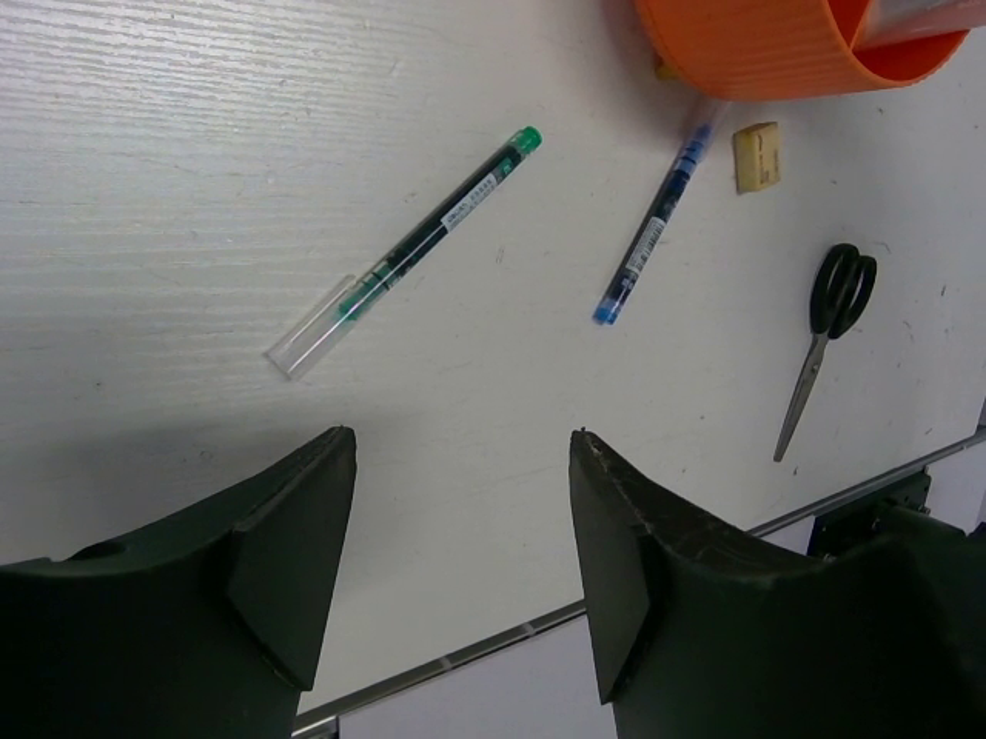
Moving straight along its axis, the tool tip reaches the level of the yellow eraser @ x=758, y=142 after two hundred nineteen millimetres.
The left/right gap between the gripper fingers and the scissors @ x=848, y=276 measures two hundred fifty-two millimetres right.
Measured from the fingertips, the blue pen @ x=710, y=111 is two hundred fifty-five millimetres away.
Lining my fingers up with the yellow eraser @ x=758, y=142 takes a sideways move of one hundred fifty-two millimetres right.
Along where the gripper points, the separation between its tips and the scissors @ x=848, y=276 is two hundred twenty-nine millimetres.
